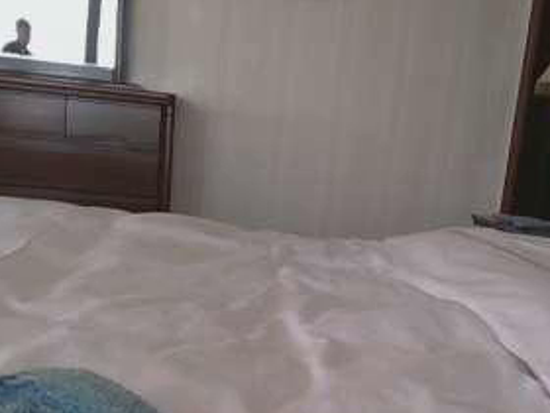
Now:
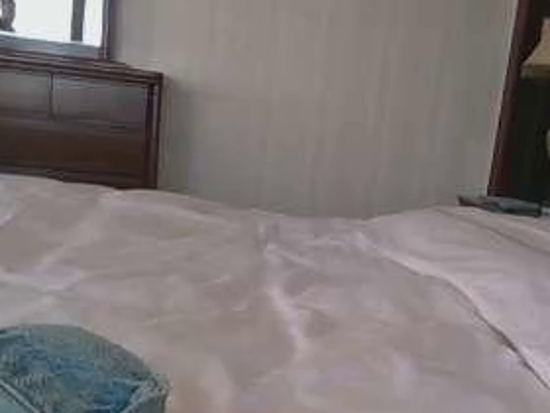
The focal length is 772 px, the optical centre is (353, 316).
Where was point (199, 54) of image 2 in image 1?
[212, 74]
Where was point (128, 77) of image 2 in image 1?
[142, 99]
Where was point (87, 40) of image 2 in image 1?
[101, 62]
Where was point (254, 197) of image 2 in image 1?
[267, 216]
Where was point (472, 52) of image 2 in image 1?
[484, 69]
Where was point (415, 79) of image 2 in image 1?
[427, 97]
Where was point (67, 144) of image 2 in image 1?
[81, 165]
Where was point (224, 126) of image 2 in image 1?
[237, 146]
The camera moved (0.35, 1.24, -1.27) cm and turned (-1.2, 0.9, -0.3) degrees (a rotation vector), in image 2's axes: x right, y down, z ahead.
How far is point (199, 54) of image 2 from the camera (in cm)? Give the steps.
In image 1: (212, 74)
Lens distortion: small
Without the rotation = (212, 74) rotated by (1.2, -0.9, 0.3) degrees = (200, 55)
Parallax in x = 200 - 199 = 1 px, too small to triangulate
Depth: about 328.5 cm
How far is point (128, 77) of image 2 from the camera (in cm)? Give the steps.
In image 1: (142, 99)
Lens distortion: small
Without the rotation = (142, 99) rotated by (1.2, -0.9, 0.3) degrees = (129, 79)
Parallax in y = 79 - 77 = 2 px, too small to triangulate
Depth: about 282.6 cm
